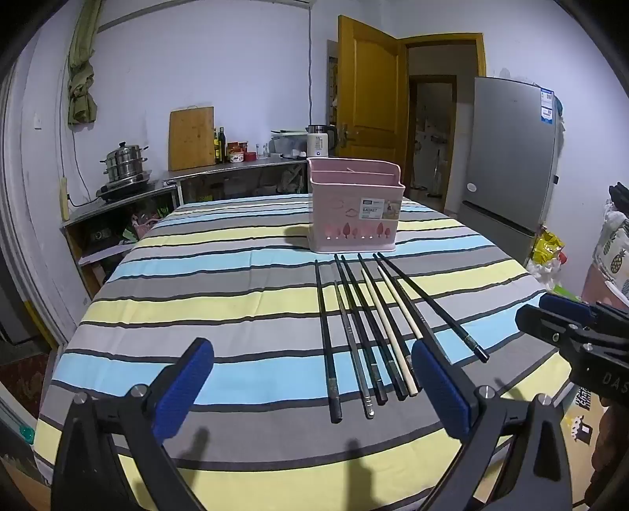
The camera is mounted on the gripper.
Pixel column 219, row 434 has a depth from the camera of 140 mm.
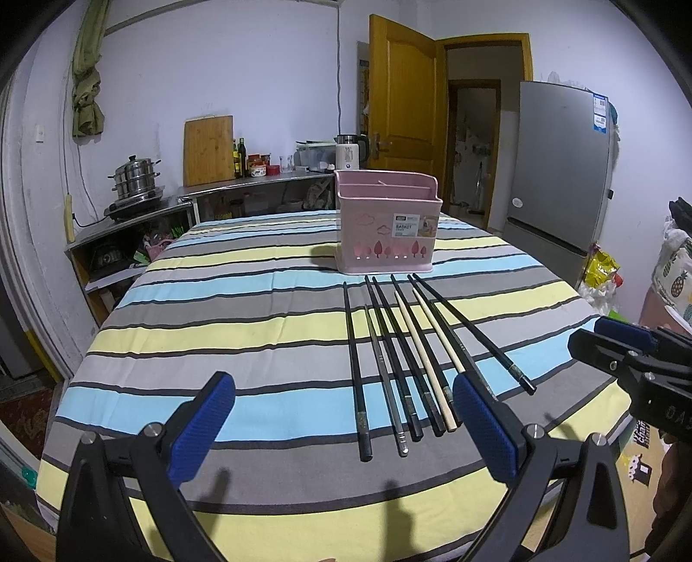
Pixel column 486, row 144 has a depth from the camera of 3205 mm.
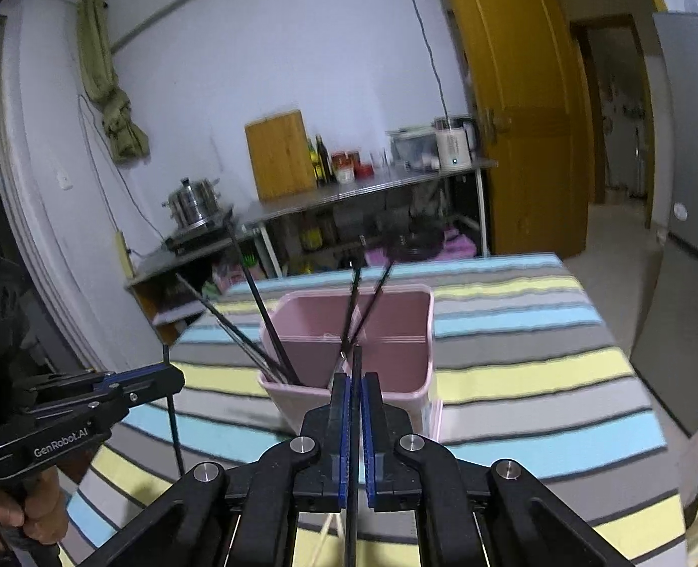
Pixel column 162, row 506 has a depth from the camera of 47 mm.
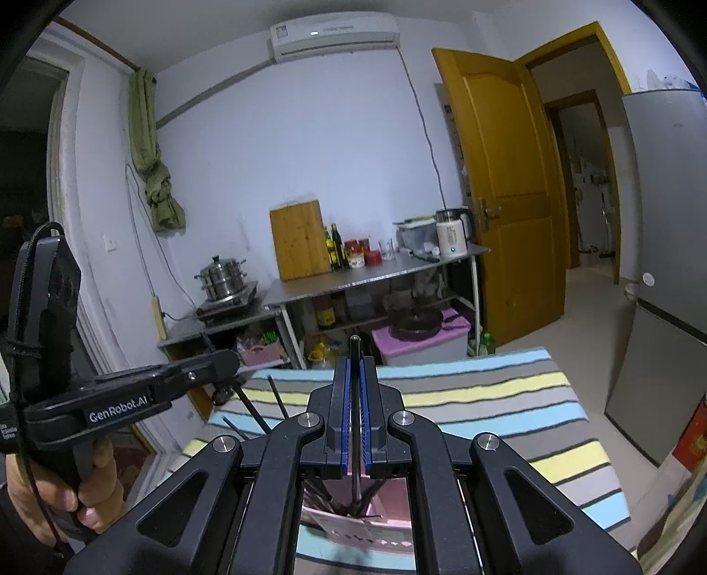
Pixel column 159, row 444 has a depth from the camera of 971 mm.
